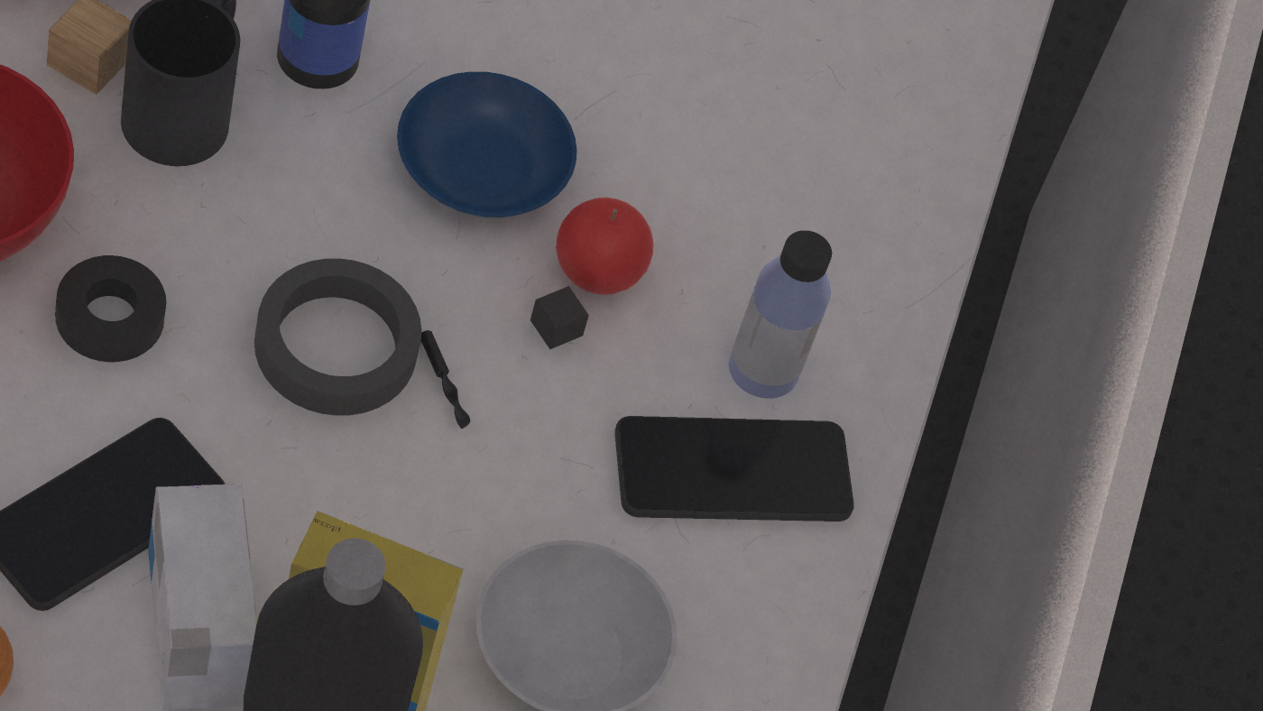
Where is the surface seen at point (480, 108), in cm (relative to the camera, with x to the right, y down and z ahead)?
(-10.1, -16.4, 231.9)

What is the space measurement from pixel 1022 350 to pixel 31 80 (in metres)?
0.947

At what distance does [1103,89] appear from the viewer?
9.592 feet

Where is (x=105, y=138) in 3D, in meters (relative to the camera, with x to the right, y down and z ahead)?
(-0.342, -0.141, 2.262)

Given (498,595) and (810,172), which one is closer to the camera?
(498,595)

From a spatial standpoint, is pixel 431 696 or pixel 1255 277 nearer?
pixel 431 696

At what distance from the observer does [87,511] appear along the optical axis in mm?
2096

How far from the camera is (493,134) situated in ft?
7.592

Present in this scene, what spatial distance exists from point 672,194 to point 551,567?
0.318 metres

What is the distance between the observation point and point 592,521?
2165 millimetres

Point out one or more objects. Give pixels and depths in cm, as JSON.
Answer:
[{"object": "phone", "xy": [732, 468], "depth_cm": 219.5}]

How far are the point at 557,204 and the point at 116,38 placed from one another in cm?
30.7

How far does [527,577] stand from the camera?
2.112 metres

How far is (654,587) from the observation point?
6.913 feet

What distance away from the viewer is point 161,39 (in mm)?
2253

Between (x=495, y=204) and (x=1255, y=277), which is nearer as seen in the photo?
(x=495, y=204)

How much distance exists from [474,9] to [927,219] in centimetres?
34.1

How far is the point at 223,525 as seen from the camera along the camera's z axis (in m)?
2.029
